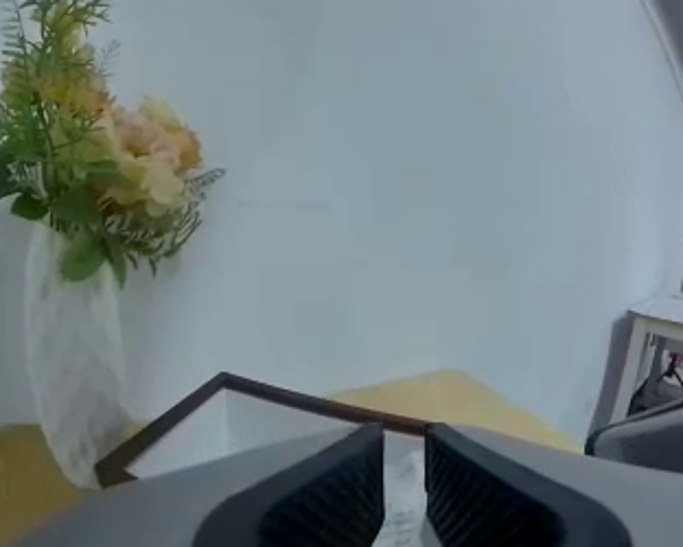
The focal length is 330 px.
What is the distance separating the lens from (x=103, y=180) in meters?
0.177

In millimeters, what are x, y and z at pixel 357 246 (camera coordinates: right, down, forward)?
(19, -33, 397)

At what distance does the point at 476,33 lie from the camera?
0.423 metres

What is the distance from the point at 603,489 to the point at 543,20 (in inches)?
31.89

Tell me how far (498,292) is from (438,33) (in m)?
0.434

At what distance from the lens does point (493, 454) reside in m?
0.072

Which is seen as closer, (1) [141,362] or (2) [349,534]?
(2) [349,534]

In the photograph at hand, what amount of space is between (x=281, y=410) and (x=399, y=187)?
0.972 feet

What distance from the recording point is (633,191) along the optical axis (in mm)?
842

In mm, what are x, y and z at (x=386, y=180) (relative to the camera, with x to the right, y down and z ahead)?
(54, -116, 399)

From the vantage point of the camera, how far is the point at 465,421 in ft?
1.248

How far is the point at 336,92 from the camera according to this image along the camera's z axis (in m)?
0.349

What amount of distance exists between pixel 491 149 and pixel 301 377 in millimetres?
443

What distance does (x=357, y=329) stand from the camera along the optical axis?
16.42 inches

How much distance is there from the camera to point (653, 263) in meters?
1.122

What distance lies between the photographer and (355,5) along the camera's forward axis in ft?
1.095

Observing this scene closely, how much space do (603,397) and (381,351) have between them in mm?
1204

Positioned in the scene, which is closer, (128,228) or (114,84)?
(128,228)

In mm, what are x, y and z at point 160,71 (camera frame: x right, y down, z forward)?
(-172, -182, 265)

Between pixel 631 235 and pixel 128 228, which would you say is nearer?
pixel 128 228

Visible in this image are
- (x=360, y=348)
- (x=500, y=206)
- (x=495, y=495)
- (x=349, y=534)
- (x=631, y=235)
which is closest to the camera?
(x=495, y=495)

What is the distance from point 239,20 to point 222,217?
0.201 m

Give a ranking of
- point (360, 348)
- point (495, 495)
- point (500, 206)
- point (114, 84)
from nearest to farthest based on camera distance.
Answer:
point (495, 495) → point (114, 84) → point (360, 348) → point (500, 206)
